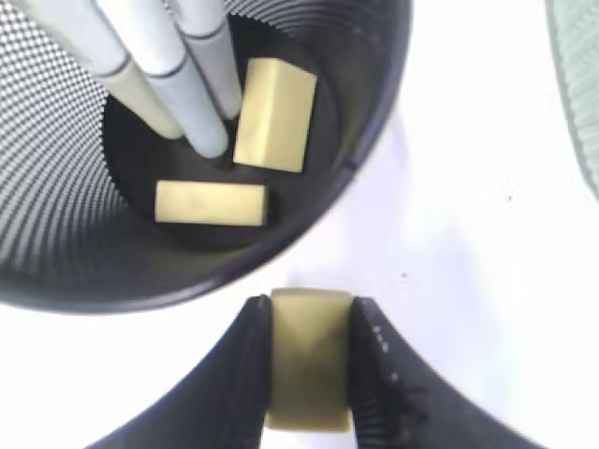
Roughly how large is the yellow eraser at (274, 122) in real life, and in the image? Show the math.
True size ≈ 3.2 cm
Edges: (267, 168), (284, 62)
Size in pixels = sqrt((284 - 267)^2 + (168 - 62)^2) = 107 px
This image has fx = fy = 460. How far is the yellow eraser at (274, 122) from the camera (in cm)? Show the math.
Distance from the camera = focal length * true size / size in pixels = 460 * 3.2 / 107 = 13.8 cm
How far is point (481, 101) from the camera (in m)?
0.156
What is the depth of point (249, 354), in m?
0.088
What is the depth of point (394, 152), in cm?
15.6
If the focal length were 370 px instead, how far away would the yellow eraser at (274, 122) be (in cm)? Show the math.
Distance from the camera = focal length * true size / size in pixels = 370 * 3.2 / 107 = 11.1 cm
